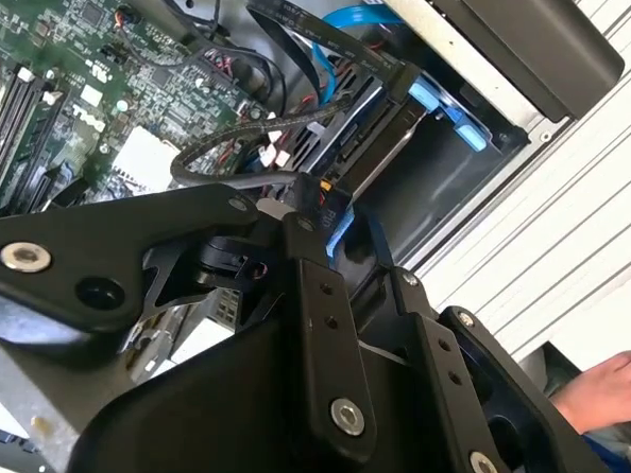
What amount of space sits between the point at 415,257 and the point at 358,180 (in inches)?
1.99

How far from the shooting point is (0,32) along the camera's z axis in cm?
30.3

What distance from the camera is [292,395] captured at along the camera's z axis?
71mm

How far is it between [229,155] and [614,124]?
0.322 m

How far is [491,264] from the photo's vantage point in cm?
42.0

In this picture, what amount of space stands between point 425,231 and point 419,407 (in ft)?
0.507

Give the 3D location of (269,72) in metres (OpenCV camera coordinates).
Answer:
(-0.035, -0.124, 0.315)

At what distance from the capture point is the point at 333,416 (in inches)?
2.58

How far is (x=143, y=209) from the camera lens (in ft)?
0.302

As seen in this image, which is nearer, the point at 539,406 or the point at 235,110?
the point at 539,406

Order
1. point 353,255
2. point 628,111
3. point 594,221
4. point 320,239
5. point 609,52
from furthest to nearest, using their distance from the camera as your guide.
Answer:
1. point 594,221
2. point 628,111
3. point 609,52
4. point 353,255
5. point 320,239

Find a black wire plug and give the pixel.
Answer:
[330,202]

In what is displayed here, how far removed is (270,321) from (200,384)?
0.077 feet

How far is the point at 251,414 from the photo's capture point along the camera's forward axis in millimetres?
68

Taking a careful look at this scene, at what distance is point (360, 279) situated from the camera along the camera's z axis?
0.437ft

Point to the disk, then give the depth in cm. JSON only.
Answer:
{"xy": [389, 155], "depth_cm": 21.4}

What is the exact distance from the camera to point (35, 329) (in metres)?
0.064

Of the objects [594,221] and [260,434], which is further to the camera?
[594,221]

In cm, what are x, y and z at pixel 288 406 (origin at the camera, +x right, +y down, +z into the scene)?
(-0.5, 2.9, 7.1)
